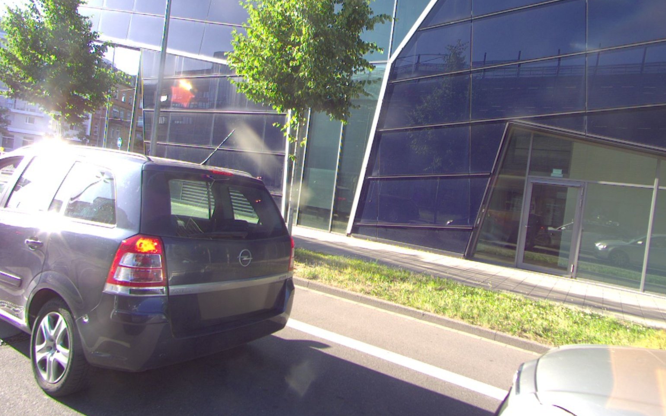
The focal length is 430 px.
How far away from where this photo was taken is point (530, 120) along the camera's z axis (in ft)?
33.9

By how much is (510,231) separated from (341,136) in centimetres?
1004

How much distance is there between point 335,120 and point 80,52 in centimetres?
892

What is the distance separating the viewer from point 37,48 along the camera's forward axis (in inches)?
511

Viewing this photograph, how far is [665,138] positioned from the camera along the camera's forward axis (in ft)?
29.2

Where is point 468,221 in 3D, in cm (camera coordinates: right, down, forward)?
(356, 34, 1113)

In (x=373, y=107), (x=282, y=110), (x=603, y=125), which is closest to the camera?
(x=282, y=110)

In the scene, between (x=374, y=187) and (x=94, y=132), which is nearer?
(x=374, y=187)

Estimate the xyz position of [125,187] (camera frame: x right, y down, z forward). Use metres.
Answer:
(-1.34, -0.13, 2.82)

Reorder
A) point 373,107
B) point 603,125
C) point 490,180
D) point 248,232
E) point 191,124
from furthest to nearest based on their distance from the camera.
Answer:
point 191,124 → point 373,107 → point 490,180 → point 603,125 → point 248,232

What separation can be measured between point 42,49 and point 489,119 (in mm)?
13304

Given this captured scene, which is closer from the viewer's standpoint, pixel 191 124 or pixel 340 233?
pixel 340 233

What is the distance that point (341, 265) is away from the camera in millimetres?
8544

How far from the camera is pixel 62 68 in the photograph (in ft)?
42.0

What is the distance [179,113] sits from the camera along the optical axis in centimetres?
1782

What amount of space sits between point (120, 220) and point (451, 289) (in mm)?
6087

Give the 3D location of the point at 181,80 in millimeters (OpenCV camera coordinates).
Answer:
(-6250, -5072, 17768)

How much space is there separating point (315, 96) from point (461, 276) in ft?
15.1

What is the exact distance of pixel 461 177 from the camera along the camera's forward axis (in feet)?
37.0

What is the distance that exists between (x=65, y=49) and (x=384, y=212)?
10.2m

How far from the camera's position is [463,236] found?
1125 centimetres

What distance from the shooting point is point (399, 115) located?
12368 millimetres

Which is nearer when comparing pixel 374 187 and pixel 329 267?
pixel 329 267
